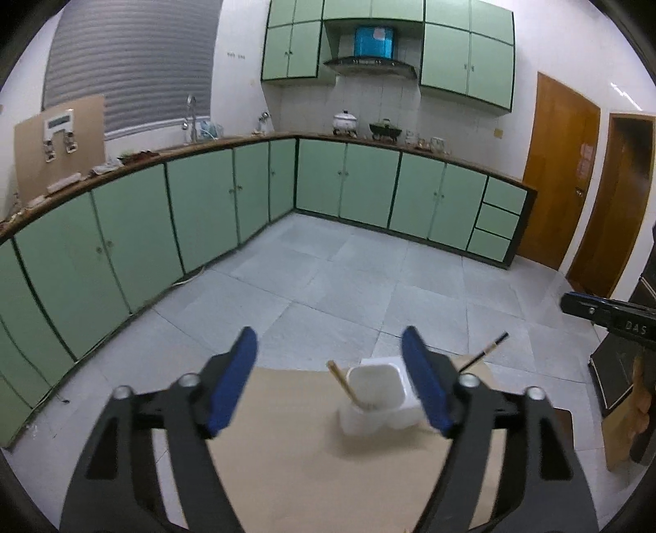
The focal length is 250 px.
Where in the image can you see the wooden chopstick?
(343,385)

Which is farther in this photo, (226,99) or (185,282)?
(226,99)

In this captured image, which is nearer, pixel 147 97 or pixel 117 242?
pixel 117 242

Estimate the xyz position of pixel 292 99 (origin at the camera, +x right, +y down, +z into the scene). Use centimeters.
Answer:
(-41.4, -188.9, 233.1)

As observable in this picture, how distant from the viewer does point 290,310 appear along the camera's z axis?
1.292 metres

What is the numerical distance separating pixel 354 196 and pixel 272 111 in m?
1.362

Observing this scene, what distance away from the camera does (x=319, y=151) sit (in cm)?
204.1

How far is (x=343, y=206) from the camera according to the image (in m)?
2.224

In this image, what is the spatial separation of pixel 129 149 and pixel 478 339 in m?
2.418

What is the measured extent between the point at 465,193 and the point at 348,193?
0.998 metres

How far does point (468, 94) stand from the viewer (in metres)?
1.392

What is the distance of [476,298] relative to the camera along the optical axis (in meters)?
1.501

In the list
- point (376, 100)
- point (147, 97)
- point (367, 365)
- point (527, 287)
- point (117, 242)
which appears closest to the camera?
point (367, 365)

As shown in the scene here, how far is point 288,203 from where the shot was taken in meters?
2.269

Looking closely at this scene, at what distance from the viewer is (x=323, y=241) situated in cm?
197.6

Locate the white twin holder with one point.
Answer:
(376, 399)

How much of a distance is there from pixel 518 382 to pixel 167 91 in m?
2.791

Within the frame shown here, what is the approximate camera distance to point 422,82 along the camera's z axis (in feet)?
4.881

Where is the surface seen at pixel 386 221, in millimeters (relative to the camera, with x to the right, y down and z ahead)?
(498, -419, 2142)
